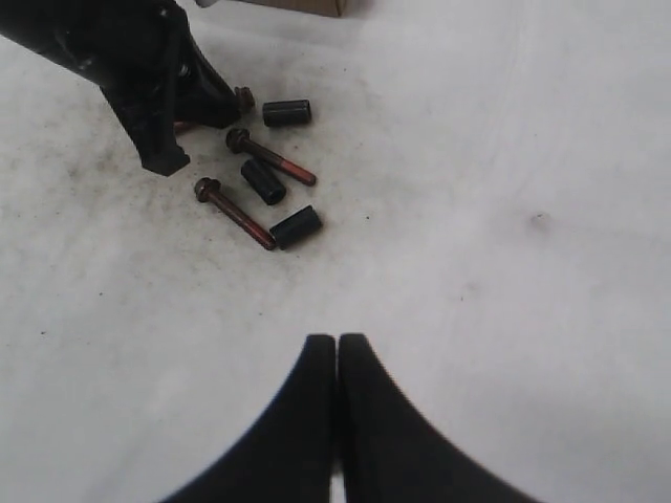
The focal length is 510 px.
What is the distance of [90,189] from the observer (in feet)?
1.307

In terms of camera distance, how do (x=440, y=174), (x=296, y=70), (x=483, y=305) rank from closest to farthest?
1. (x=483, y=305)
2. (x=440, y=174)
3. (x=296, y=70)

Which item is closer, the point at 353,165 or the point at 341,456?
the point at 341,456

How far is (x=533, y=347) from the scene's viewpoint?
1.021ft

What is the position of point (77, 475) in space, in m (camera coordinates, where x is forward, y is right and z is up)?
(0.326, -0.163, -0.156)

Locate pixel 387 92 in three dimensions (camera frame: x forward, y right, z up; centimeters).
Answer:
(38.8, 3.9, 10.2)

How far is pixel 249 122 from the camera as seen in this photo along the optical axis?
1.306ft

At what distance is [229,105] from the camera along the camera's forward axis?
0.369 metres

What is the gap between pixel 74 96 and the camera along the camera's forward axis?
432 millimetres

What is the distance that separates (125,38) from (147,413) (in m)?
0.227

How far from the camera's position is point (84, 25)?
0.244 metres

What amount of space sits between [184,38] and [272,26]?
138 mm

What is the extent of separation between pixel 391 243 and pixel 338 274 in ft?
0.137

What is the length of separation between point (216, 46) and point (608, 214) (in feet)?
1.060

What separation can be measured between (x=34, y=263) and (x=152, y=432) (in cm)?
15.8

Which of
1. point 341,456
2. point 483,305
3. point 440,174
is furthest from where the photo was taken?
point 440,174

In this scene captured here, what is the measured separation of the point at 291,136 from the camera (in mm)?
388

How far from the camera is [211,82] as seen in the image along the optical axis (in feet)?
1.131

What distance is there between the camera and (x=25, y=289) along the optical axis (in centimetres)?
37.7

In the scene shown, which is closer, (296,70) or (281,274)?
(281,274)

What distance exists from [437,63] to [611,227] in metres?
0.170

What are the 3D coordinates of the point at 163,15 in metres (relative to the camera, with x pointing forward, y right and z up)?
(0.281, -0.094, 0.115)

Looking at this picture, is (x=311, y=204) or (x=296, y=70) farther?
(x=296, y=70)
